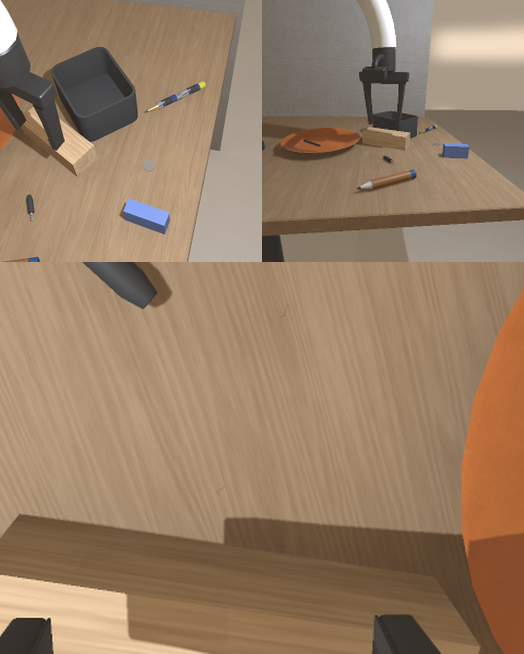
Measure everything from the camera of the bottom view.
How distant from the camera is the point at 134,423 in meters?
0.207

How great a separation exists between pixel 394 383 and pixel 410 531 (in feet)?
0.167

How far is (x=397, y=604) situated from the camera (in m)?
0.204

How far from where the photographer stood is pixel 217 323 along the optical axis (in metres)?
0.200

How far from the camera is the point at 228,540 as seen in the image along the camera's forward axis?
221 millimetres

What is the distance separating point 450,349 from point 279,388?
54mm

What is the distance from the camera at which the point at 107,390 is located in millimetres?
204

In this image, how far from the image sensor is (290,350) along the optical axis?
203 millimetres

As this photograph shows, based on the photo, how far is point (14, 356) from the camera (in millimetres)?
199

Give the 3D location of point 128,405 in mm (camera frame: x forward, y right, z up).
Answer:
(206, -42, 17)

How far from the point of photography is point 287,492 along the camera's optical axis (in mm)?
217

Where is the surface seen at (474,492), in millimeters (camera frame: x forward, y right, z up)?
(196, 61, -10)

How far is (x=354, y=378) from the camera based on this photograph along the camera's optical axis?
20.7cm

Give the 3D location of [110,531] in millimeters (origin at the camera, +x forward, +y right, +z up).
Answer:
(214, -50, -24)
